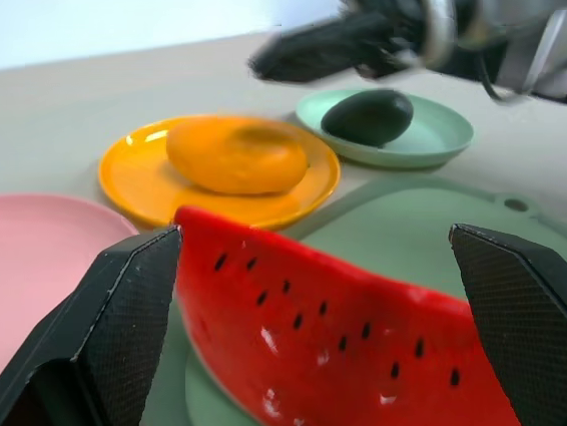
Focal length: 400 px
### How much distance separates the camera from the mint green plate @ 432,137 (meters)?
0.431

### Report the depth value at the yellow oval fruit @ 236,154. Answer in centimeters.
28.8

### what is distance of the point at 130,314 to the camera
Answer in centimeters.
7.1

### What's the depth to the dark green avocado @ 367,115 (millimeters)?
388

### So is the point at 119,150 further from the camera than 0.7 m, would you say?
no

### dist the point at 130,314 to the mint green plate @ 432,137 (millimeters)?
420

